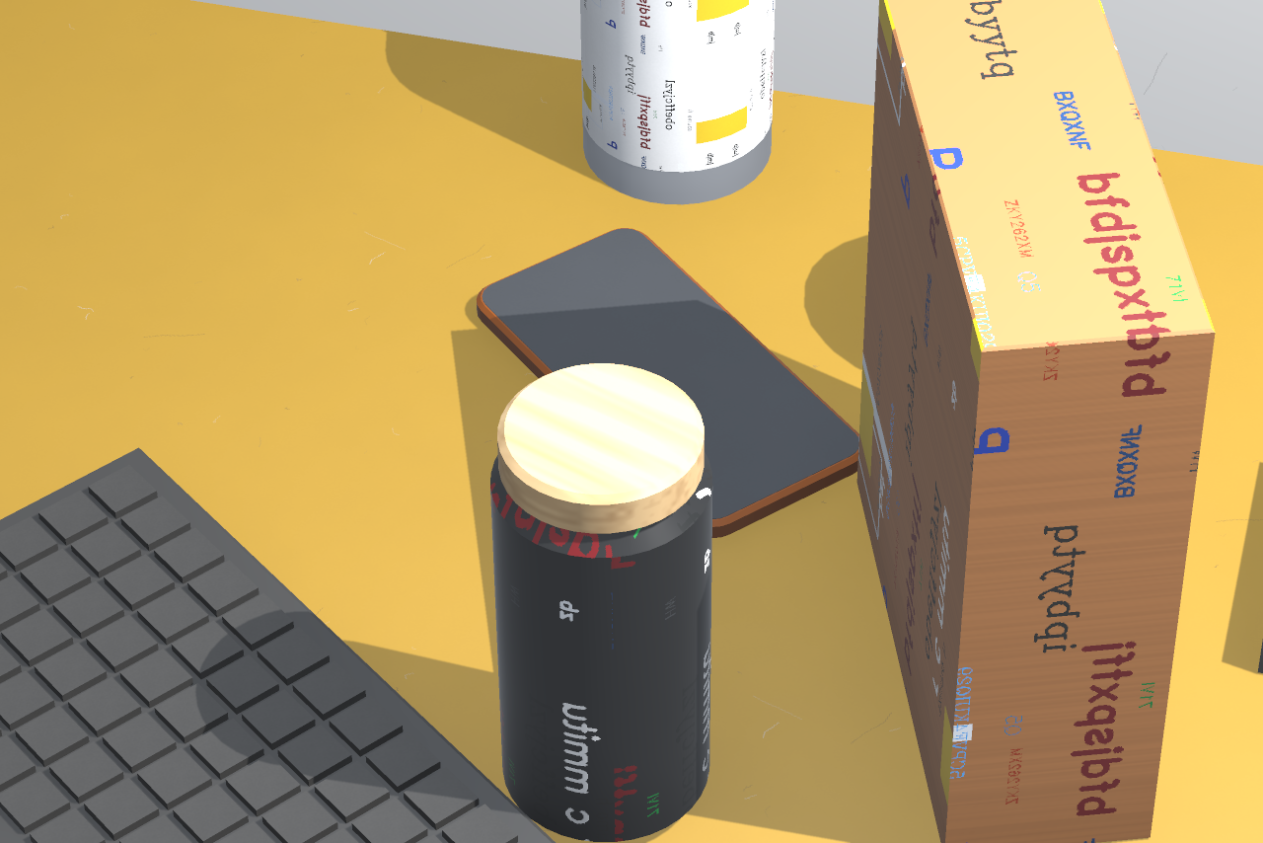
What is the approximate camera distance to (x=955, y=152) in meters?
1.071

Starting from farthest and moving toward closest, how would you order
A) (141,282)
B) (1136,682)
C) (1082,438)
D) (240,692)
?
(141,282)
(240,692)
(1136,682)
(1082,438)

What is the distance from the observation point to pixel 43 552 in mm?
1224

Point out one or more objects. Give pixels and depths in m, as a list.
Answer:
- phone (689, 346): 1.306 m

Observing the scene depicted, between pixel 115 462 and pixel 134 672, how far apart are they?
9.9cm

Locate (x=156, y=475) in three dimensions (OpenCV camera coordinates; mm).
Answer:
(-155, 18, 1253)

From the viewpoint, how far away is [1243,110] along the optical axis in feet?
5.869

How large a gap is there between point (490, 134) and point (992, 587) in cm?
39.5

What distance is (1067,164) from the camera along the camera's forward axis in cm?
106.7

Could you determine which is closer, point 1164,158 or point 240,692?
point 240,692

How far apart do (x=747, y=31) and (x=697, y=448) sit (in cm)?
30.1

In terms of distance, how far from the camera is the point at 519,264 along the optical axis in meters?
1.351

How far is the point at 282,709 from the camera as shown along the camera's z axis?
117.2cm

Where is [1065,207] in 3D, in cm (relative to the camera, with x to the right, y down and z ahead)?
(11.9, -5.8, 105.3)

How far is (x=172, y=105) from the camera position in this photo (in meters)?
1.418

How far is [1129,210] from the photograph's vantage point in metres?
1.052

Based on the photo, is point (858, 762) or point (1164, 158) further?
point (1164, 158)

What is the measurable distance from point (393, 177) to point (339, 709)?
0.904 feet
